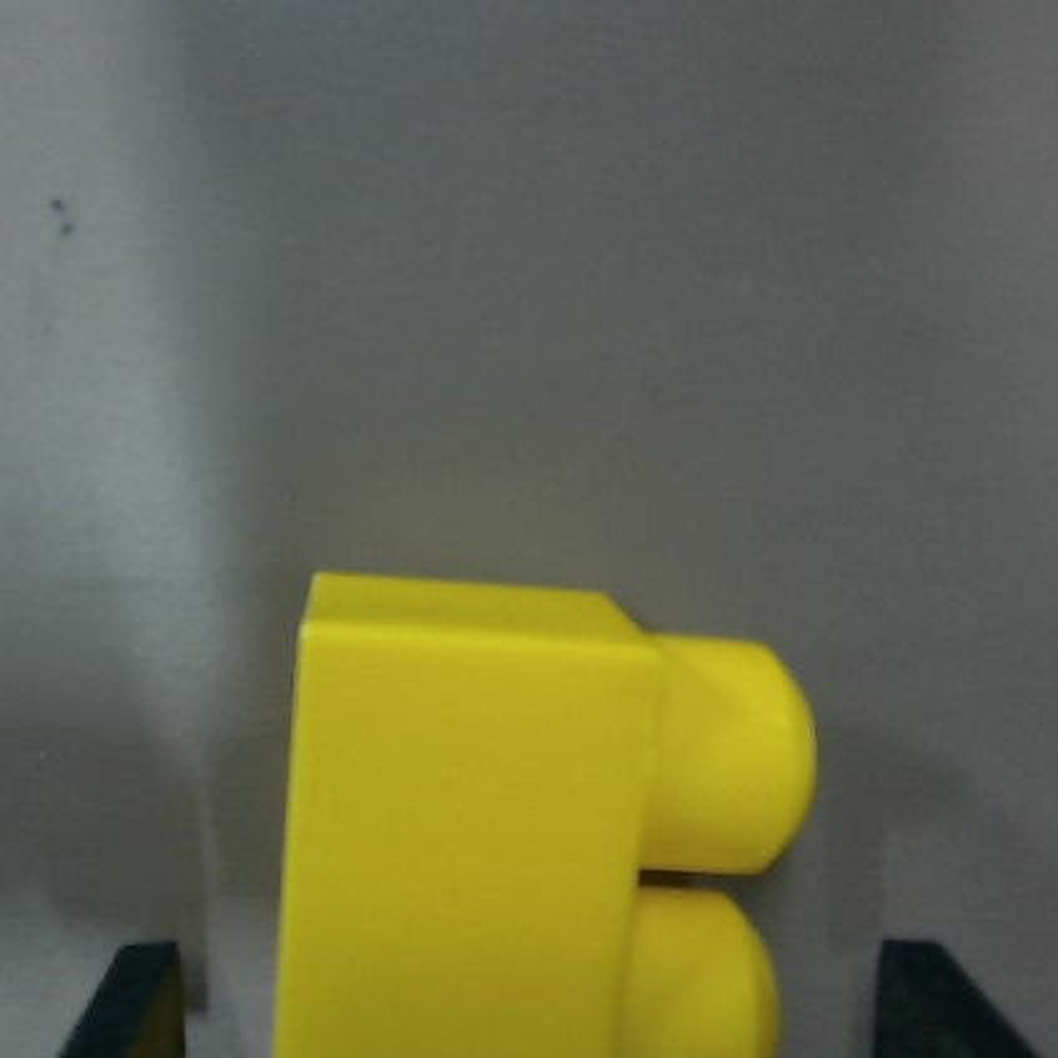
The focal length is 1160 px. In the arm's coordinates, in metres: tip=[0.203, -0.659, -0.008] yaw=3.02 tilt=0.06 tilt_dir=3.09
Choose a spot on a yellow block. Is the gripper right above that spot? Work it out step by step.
Yellow block: pixel (505, 753)
Where the gripper would land: (538, 963)
Offset right in the image ≈ -0.008 m
Offset up in the image ≈ 0.039 m
Image right, in the arm's axes = (cos(yaw), sin(yaw)) = (cos(3.02), sin(3.02)) = (-0.993, 0.121)
Image up, in the arm's axes = (-sin(yaw), cos(yaw)) = (-0.121, -0.993)
Move = offset right × image right + offset up × image up = -0.008 × (-0.993, 0.121) + 0.039 × (-0.121, -0.993) = (0.003, -0.040) m
New position = tip + move = (0.203, -0.659) + (0.003, -0.040) = (0.206, -0.699) m
Distance to move = √(0.003² + (-0.040)²) = 0.040 m
Lined up (within 0.02 m)? 0.040 ≥ 0.02, so no
